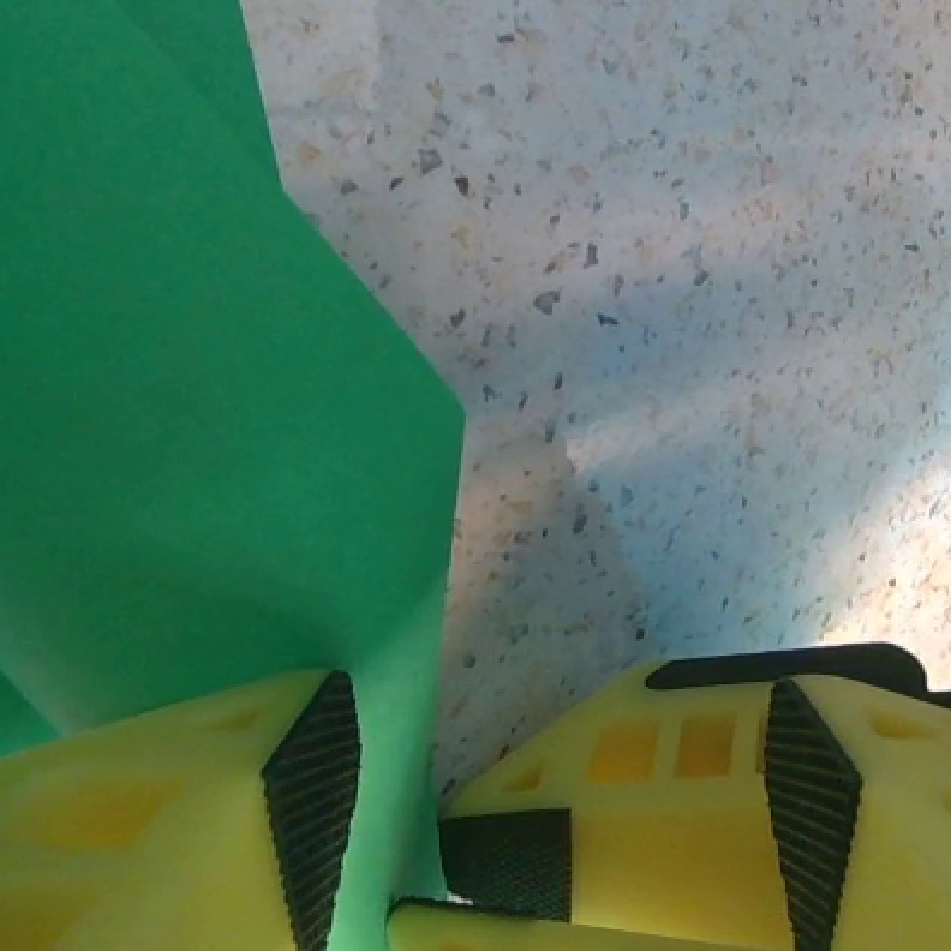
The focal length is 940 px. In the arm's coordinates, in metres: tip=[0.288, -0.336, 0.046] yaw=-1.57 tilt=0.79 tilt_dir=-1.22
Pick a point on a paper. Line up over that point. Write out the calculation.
Paper: pixel (70, 327)
Spot straight below the gripper: (414, 623)
Gap right in the image ≈ -0.034 m
Gap up in the image ≈ 0.040 m
Image right, in the arm's axes = (cos(yaw), sin(yaw)) = (cos(-1.57), sin(-1.57)) = (0.001, -1.000)
Image up, in the arm's axes = (-sin(yaw), cos(yaw)) = (1.000, 0.001)
Move = gap right × image right + gap up × image up = -0.034 × (0.001, -1.000) + 0.040 × (1.000, 0.001) = (0.040, 0.034) m
Target = tip + move = (0.288, -0.336) + (0.040, 0.034) = (0.328, -0.302) m
Distance to move = √(0.040² + 0.034²) = 0.052 m
Lined up before the move (within 0.02 m)? 0.052 ≥ 0.02, so no
